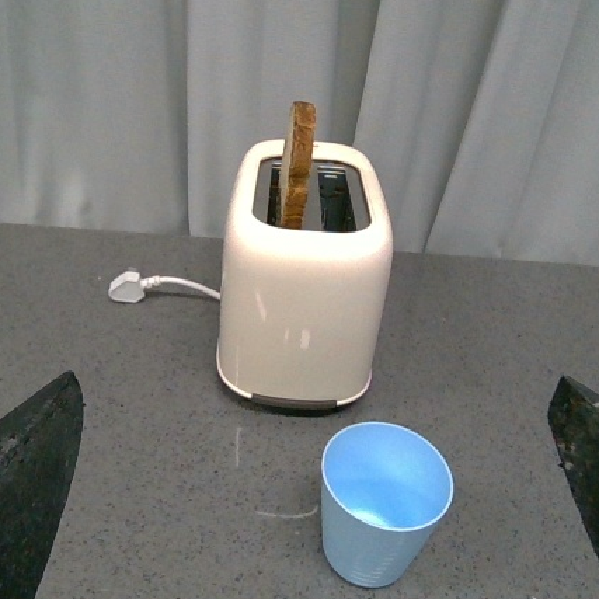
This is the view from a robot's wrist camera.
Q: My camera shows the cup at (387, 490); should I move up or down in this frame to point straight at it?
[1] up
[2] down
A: 2
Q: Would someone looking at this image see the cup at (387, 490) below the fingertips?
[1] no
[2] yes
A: 2
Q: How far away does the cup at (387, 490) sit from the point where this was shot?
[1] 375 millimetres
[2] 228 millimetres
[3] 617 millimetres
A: 1
